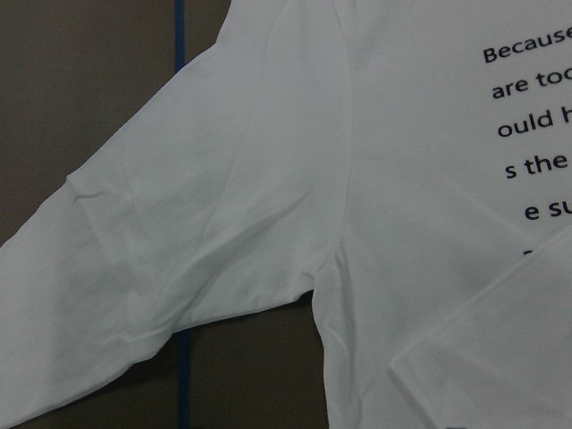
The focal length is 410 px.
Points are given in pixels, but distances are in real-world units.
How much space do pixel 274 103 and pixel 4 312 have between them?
0.295 meters

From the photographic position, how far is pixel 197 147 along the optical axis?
1.009 ft

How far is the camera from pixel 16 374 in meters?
0.330

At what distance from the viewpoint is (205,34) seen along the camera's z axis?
13.27 inches

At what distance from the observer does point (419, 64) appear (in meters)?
0.247

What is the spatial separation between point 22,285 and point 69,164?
0.112 m

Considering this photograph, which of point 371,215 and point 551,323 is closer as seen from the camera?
point 551,323

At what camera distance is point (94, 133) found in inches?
14.42

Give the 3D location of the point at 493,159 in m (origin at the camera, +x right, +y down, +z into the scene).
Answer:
(0.107, -0.028, 0.215)

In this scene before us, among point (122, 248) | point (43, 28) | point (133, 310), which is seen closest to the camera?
point (133, 310)

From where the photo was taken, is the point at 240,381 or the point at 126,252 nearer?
the point at 240,381

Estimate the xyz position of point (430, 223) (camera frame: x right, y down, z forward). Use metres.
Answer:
(0.076, 0.006, 0.220)

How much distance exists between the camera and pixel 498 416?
18.5cm

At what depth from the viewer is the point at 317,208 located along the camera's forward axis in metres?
0.251

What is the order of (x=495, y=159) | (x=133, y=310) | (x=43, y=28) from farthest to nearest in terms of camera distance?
(x=43, y=28) > (x=133, y=310) > (x=495, y=159)

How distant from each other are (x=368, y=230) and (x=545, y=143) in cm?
9.8

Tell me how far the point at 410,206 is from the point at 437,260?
3.2cm

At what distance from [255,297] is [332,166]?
9.3cm

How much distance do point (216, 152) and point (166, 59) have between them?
11.2 cm

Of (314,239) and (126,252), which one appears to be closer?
(314,239)

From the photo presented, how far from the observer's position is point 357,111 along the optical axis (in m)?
0.257

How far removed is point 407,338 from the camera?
0.211 m

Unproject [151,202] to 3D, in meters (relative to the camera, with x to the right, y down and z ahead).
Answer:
(-0.103, -0.008, 0.313)
